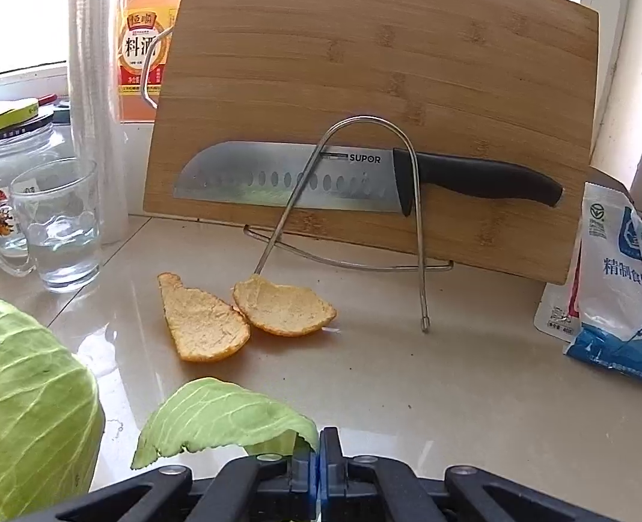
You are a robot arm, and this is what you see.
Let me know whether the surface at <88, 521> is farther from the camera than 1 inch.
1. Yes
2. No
1.
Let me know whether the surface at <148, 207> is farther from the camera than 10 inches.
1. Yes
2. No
1.
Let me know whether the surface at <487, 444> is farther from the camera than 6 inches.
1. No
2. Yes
2.
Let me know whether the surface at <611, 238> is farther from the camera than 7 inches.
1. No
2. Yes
2.
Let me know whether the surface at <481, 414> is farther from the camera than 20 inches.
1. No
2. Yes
1.
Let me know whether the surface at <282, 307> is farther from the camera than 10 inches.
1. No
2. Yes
2.
